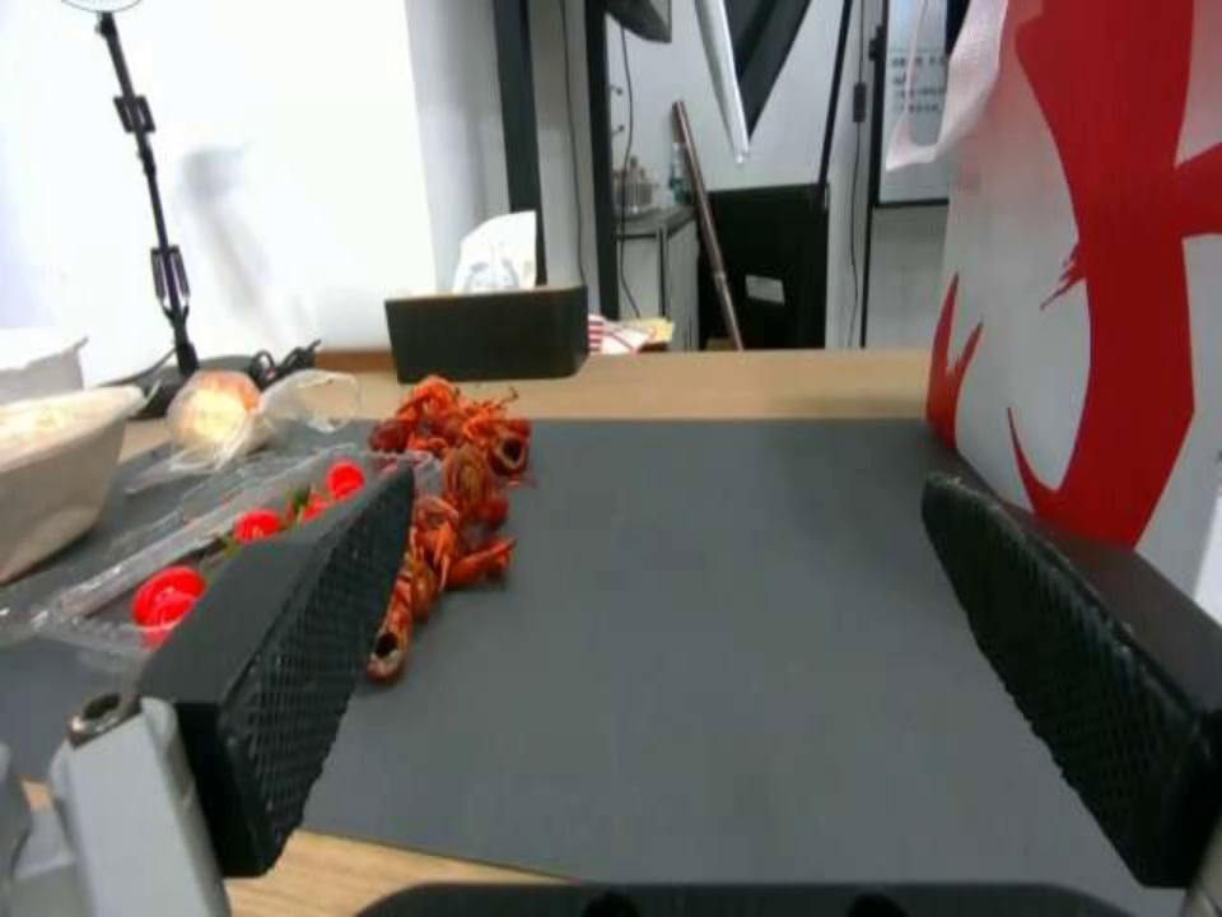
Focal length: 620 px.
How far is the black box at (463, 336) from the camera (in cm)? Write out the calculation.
Real size ~ 24.3 cm
Edge pixels: (390, 339), (587, 331)
Size in pixels = sqrt((587 - 390)**2 + (339 - 331)**2) = 197 px
Depth = focal length * real size / size in pixels = 620 * 24.3 / 197 = 76.5 cm
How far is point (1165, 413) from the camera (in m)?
0.242
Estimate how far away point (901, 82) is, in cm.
217.8
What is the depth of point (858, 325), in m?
2.501
